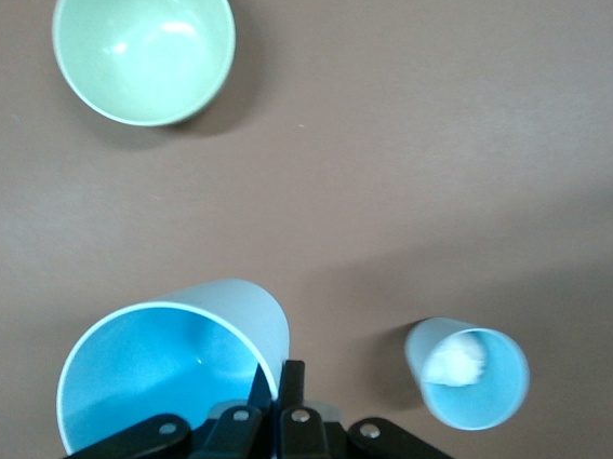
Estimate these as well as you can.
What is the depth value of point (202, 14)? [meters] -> 0.347 meters
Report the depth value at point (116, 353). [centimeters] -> 15.4 centimeters
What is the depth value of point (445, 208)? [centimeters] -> 37.9 centimeters
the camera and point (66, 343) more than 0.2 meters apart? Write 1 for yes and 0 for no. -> 1
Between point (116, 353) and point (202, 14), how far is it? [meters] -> 0.295 meters
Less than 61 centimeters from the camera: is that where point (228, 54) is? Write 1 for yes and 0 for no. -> 1
